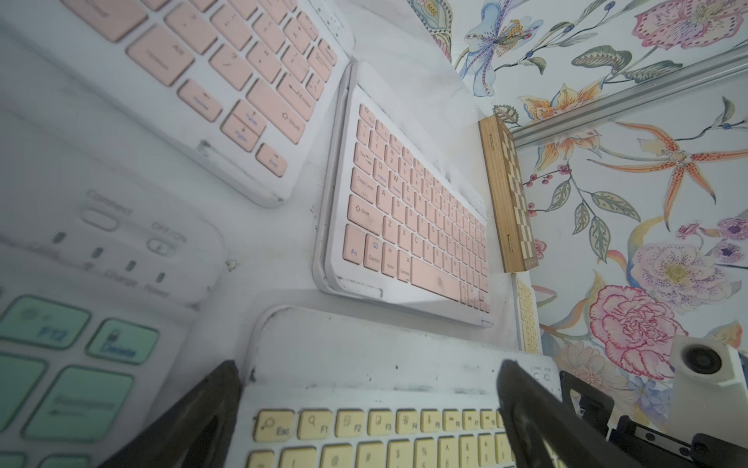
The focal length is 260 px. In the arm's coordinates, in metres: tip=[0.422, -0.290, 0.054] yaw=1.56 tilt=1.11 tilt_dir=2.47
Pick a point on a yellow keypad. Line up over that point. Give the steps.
Yellow keypad: pixel (406, 424)
Going straight down, the gripper lands at: (321, 368)
Error right in the picture ≈ 0.048 m
Error up in the picture ≈ -0.028 m
Picture right, in the arm's axes = (cos(yaw), sin(yaw)) = (cos(1.56), sin(1.56)) = (0.011, 1.000)
Picture up, in the arm's axes = (-sin(yaw), cos(yaw)) = (-1.000, 0.011)
Move = error right * picture right + error up * picture up = 0.048 * (0.011, 1.000) + (-0.028) * (-1.000, 0.011) = (0.029, 0.048) m
New position = tip + move = (0.422, -0.290) + (0.029, 0.048) = (0.451, -0.242) m
Distance to move = sqrt(0.029^2 + 0.048^2) = 0.056 m
Lined up before moving (within 0.02 m)? 0.056 >= 0.02, so no
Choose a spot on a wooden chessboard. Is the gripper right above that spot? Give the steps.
Wooden chessboard: pixel (502, 166)
Going straight down, the gripper lands at: (321, 368)
Error right in the picture ≈ 0.336 m
Error up in the picture ≈ 0.235 m
Picture right, in the arm's axes = (cos(yaw), sin(yaw)) = (cos(1.56), sin(1.56)) = (0.011, 1.000)
Picture up, in the arm's axes = (-sin(yaw), cos(yaw)) = (-1.000, 0.011)
Move = error right * picture right + error up * picture up = 0.336 * (0.011, 1.000) + 0.235 * (-1.000, 0.011) = (-0.231, 0.339) m
New position = tip + move = (0.422, -0.290) + (-0.231, 0.339) = (0.191, 0.049) m
Distance to move = sqrt((-0.231)^2 + 0.339^2) = 0.410 m
Lined up (within 0.02 m)? 0.410 >= 0.02, so no
